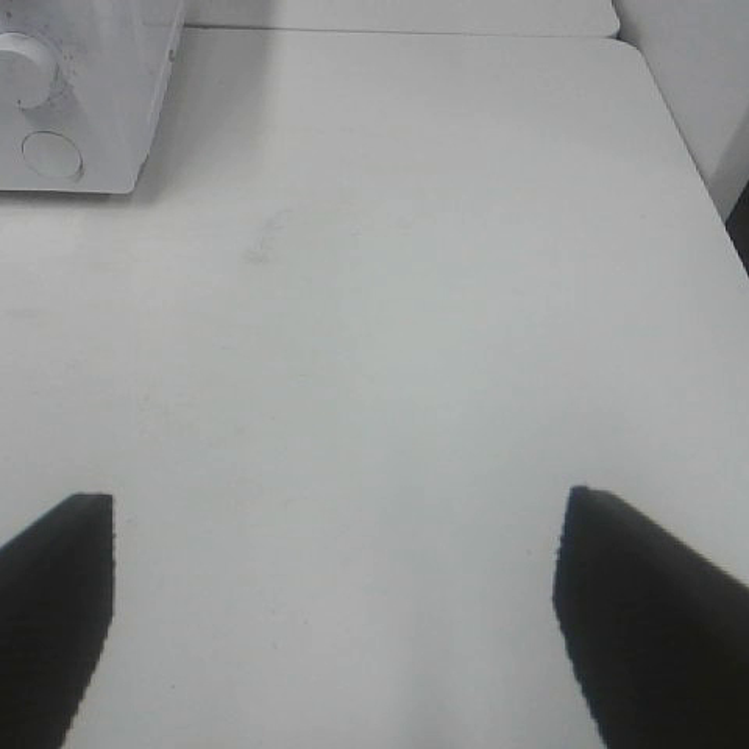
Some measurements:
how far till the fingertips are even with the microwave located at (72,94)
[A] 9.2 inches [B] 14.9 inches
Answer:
B
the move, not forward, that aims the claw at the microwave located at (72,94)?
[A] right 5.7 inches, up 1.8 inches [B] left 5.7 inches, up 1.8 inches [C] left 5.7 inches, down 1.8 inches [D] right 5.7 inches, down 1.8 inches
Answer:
B
